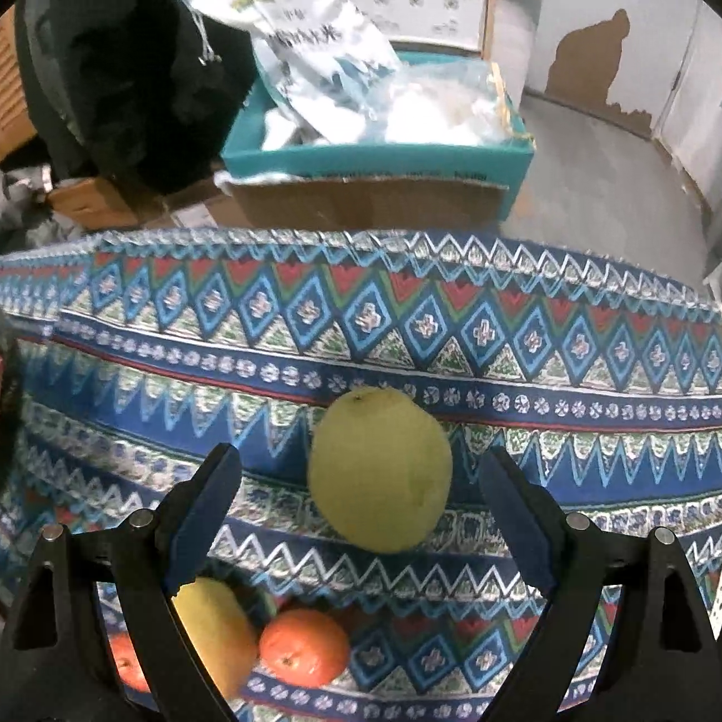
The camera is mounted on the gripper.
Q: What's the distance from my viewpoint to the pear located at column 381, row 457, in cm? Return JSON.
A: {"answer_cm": 13.4}
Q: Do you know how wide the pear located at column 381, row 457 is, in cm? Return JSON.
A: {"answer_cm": 6.2}
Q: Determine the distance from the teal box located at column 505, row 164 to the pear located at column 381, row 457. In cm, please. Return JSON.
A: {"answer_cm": 33.8}
